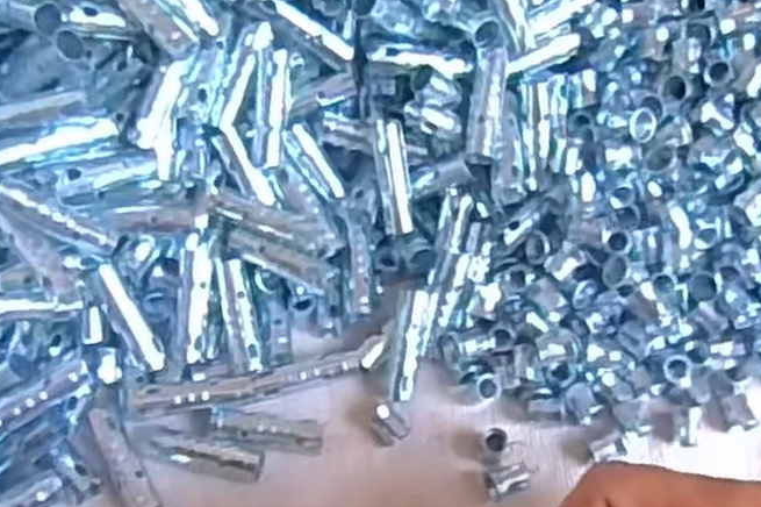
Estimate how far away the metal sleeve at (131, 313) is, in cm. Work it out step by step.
Edge pixels: (97, 268), (158, 373)
Physical span ≈ 4.0 cm
Span in pixels = √((158 - 97)² + (373 - 268)²) = 121 px
Focal length ≈ 930 px
Distance from the camera = focal length × physical span / span in pixels = 930 × 4.0 / 121 = 30.7 cm
